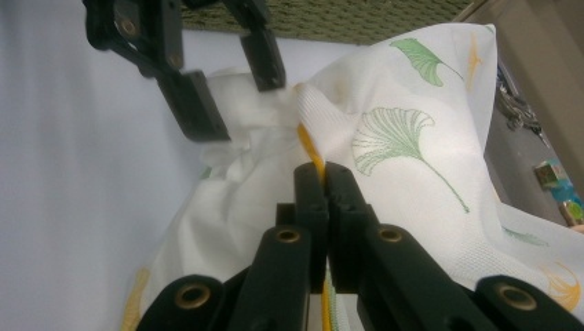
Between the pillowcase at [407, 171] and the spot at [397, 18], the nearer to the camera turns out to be the pillowcase at [407, 171].
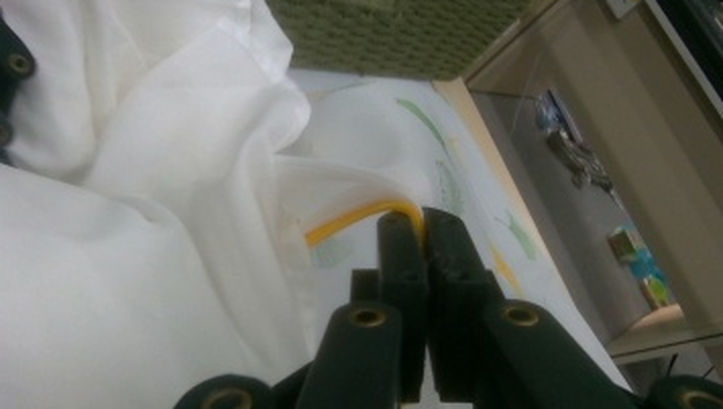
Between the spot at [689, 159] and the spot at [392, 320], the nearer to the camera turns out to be the spot at [392, 320].
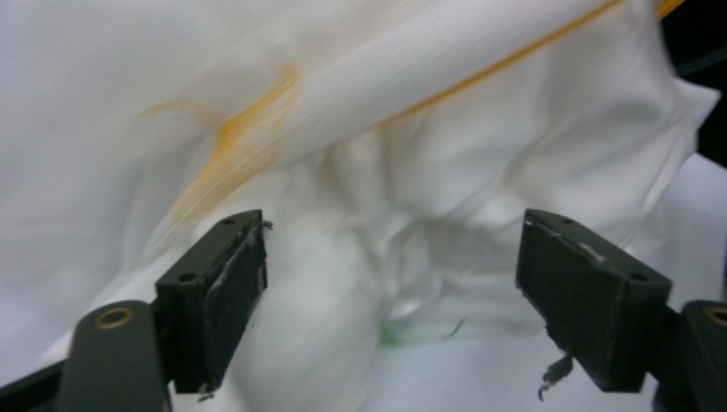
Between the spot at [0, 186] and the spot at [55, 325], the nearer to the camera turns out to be the spot at [55, 325].
